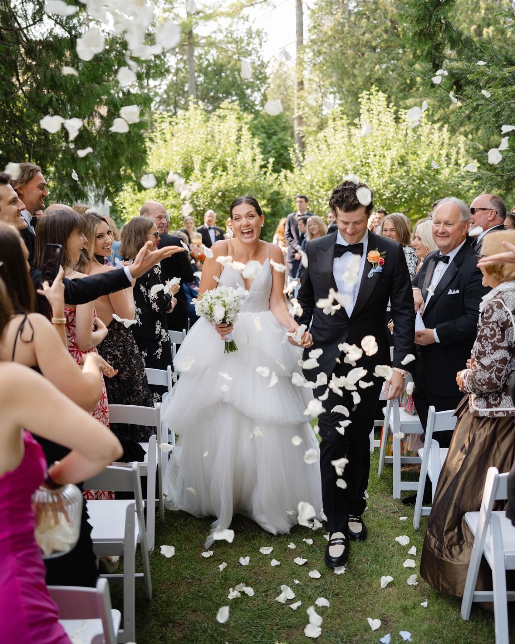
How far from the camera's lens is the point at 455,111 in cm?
630

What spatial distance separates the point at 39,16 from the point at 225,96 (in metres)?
27.4

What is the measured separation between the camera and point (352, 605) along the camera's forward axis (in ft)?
11.3

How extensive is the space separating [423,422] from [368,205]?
5.74 feet

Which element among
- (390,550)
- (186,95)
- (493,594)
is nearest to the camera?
(493,594)

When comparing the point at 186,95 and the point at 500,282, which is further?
the point at 186,95

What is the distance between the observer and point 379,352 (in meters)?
4.04

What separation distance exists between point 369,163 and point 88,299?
1650cm

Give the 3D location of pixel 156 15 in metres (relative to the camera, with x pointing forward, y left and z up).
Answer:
(12.91, 2.14, 6.45)

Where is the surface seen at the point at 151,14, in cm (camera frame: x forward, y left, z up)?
(358, 62, 179)

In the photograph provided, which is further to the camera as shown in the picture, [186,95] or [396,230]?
[186,95]

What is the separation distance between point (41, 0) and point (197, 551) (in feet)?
23.7

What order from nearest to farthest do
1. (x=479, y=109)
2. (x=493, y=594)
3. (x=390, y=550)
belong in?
(x=493, y=594) < (x=390, y=550) < (x=479, y=109)

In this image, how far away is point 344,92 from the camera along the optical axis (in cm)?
2702

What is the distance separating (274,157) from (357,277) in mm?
25503

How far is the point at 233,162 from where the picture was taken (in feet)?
66.1

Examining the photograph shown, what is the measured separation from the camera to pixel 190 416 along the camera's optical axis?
14.3 ft

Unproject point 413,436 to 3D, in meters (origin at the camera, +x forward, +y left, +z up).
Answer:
(5.25, -1.34, -0.98)

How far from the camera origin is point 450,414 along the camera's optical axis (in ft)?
12.5

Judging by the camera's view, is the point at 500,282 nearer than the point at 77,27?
Yes

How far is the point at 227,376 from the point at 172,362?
1.30 meters

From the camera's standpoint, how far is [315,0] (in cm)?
2750

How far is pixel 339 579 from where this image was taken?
370 centimetres
